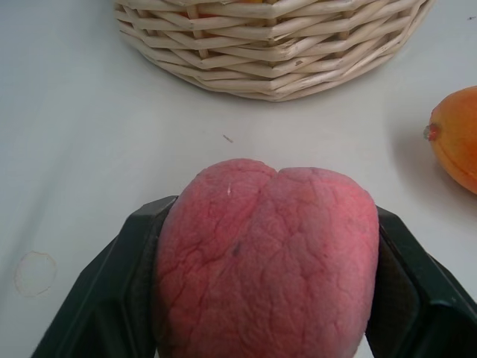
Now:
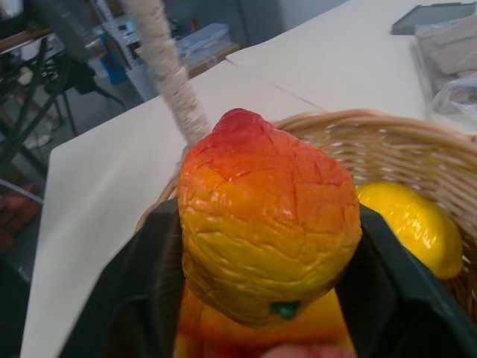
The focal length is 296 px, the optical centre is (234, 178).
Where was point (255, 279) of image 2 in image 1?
moved
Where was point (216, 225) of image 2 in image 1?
moved
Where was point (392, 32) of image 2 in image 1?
out of view
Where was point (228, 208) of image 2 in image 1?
moved
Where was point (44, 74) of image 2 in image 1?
out of view
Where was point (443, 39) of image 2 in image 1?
out of view
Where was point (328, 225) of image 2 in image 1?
moved
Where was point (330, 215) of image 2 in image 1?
moved
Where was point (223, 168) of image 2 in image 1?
moved
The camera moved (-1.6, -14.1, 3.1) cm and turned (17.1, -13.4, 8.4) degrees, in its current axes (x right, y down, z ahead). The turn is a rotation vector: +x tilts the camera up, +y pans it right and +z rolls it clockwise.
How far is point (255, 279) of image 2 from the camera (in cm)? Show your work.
Match in image 1: it moved, so can't triangulate
Depth by eye: about 6.3 cm
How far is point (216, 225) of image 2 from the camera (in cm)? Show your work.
Match in image 1: it moved, so can't triangulate
Depth by eye: about 6.4 cm
